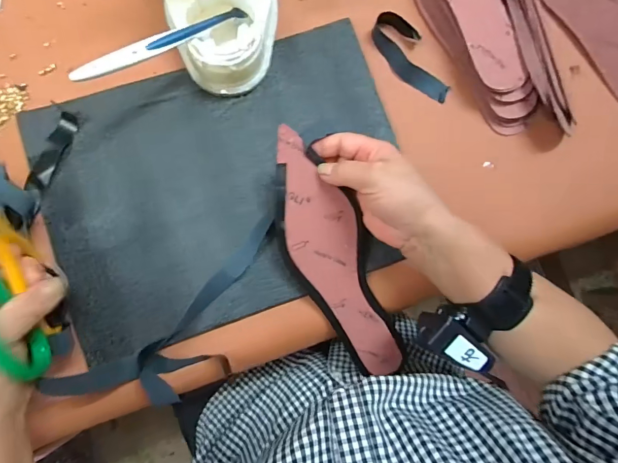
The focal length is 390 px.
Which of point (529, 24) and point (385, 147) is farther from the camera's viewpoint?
point (529, 24)

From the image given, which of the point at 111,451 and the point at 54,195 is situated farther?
the point at 111,451

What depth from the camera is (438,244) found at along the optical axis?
304 mm

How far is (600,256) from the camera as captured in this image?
1.06 meters

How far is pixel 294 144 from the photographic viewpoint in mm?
325

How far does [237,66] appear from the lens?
1.155 feet

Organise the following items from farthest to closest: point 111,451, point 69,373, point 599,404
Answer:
point 111,451 > point 69,373 > point 599,404

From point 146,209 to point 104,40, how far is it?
183 mm

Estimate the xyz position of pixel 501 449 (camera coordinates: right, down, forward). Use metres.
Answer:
(0.129, 0.147, 0.264)

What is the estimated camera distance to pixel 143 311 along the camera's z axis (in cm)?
35.0

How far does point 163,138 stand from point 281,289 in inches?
7.27

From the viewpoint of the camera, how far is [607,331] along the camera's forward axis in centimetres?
31.8

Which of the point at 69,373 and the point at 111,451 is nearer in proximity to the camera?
the point at 69,373

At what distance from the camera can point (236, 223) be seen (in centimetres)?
36.8

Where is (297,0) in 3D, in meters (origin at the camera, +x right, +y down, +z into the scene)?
(-0.013, -0.244, 0.417)

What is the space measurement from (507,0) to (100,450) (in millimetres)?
1229

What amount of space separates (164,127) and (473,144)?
1.099ft

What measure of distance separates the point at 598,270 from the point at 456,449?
1064mm

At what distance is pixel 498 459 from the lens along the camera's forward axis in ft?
0.86

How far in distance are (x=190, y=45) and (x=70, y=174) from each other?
16.1 cm

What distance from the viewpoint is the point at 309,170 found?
1.092ft

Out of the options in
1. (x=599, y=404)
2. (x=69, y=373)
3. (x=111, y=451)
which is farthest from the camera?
(x=111, y=451)

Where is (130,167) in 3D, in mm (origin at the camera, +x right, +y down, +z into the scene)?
(-169, -60, 370)
